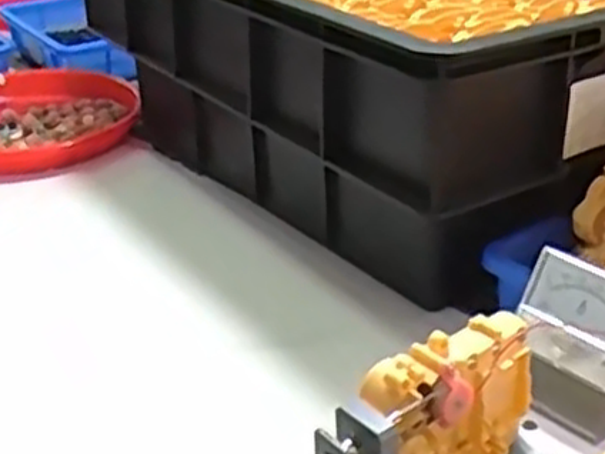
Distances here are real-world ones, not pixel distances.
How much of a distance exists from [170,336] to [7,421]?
9.58 inches

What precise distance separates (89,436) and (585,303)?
83.4 centimetres

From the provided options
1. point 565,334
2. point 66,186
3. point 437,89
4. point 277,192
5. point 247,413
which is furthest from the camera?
point 247,413

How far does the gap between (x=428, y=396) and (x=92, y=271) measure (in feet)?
2.427

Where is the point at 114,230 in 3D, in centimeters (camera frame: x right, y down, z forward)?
(-20.8, 0.4, 105.0)

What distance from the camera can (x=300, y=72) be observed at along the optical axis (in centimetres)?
71.5

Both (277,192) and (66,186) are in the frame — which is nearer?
(277,192)

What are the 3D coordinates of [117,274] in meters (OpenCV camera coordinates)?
(-0.211, 0.054, 1.084)

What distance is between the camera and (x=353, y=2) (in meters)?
0.900

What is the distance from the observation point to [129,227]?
104.8 cm

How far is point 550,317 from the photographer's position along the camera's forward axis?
1.630ft

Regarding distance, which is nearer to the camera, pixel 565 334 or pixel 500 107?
pixel 565 334

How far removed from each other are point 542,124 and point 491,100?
5.5 centimetres

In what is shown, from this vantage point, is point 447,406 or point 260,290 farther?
point 260,290

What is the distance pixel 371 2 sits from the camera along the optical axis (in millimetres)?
897

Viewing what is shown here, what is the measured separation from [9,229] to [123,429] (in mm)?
294

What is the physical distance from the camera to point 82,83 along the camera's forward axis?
3.843ft

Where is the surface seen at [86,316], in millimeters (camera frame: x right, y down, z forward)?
(-253, 104, 1116)

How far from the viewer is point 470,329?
1.444ft

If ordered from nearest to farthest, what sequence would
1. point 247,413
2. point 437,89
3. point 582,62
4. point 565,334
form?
1. point 565,334
2. point 437,89
3. point 582,62
4. point 247,413

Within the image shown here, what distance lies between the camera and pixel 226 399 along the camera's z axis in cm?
113.8

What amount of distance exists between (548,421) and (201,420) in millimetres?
711

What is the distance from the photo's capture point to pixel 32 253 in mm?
1067
